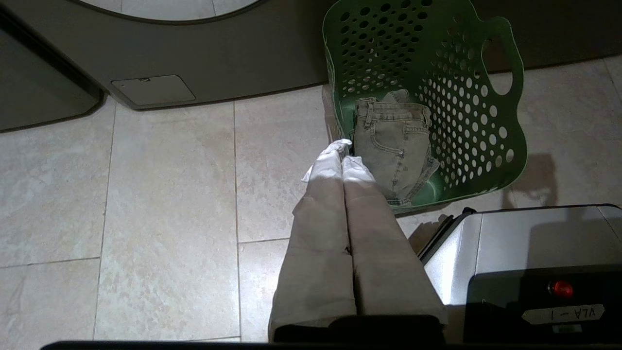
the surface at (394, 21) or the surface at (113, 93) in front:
The surface at (394, 21)
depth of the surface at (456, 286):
476 mm
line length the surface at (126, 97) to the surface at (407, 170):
714 mm
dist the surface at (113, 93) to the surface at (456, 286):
855 mm
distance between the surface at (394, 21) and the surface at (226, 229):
598 mm
